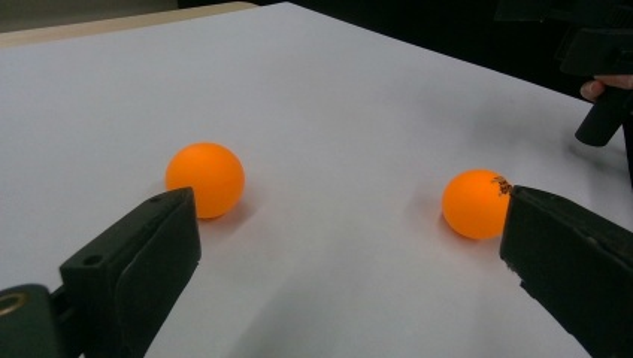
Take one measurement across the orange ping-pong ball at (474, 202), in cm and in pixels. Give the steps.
Physical size ≈ 3.9 cm
Edges: (467, 238), (482, 169)
Apparent size = √((482 − 467)² + (238 − 169)²) = 71 px
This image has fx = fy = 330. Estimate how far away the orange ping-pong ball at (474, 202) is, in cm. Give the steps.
Depth = focal length × physical size / apparent size = 330 × 3.9 / 71 = 18.1 cm
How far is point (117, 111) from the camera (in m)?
0.240
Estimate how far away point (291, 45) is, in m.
0.397
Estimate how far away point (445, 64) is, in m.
0.428
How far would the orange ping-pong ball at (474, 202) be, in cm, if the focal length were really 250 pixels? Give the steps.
Depth = focal length × physical size / apparent size = 250 × 3.9 / 71 = 13.7 cm
